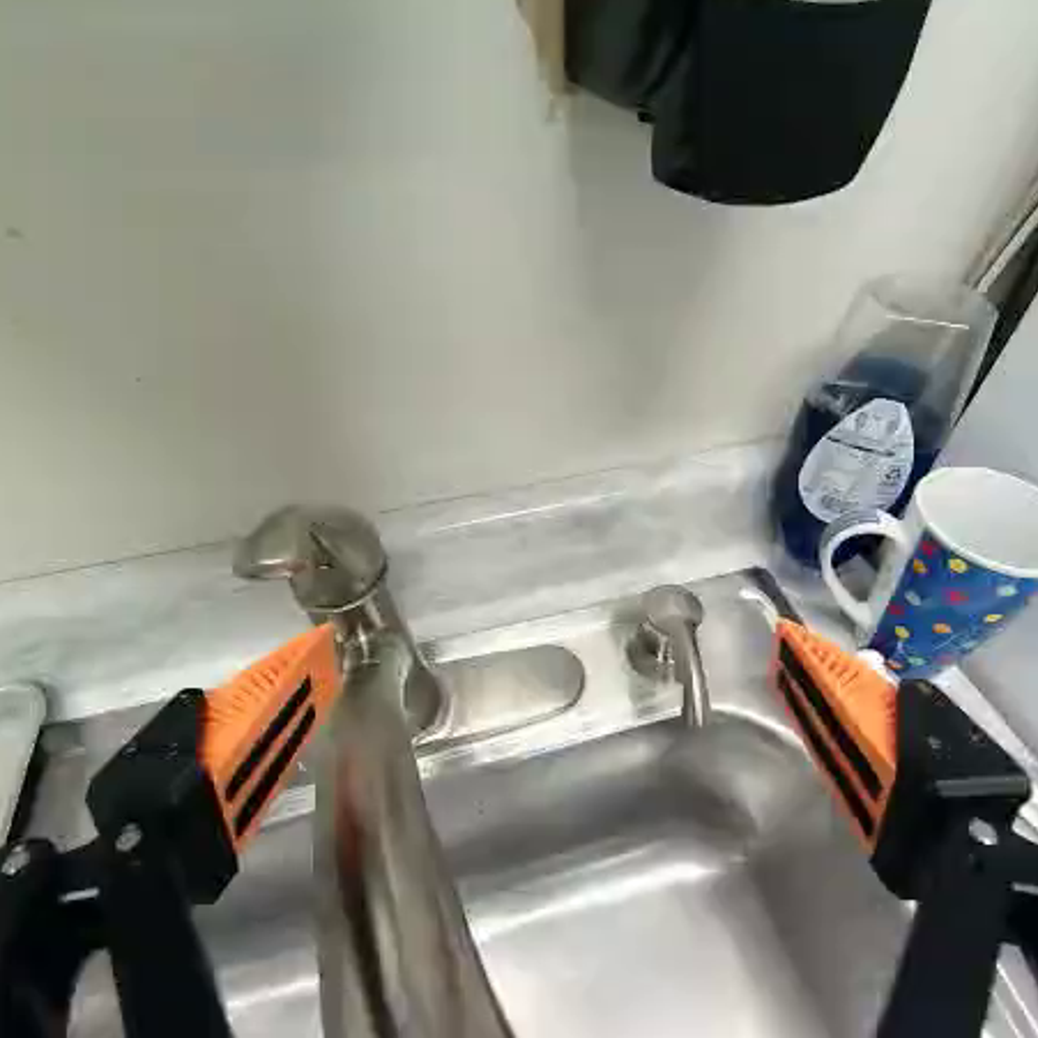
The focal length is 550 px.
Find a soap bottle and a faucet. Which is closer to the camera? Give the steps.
Soap bottle: pixel (887, 394), depth ≈ 33.1 cm
Faucet: pixel (401, 970), depth ≈ 13.7 cm
Depths: 13.7 < 33.1
Closer: faucet
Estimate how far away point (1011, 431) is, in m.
0.35
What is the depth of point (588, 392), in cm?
37.2
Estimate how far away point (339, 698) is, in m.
0.21
